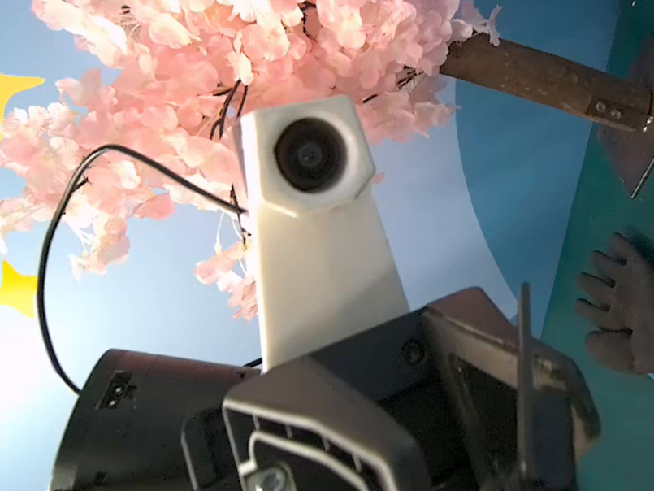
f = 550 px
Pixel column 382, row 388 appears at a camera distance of 16.0 cm.
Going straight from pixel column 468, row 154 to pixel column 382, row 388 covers 61.1 cm.
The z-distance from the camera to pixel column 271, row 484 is 15.2 cm.
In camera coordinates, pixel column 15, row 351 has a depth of 78.6 cm.
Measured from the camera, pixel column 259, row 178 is 16.9 cm away.
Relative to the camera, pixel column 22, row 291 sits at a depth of 77.0 cm.
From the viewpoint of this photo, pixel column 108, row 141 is 50.8 cm away.
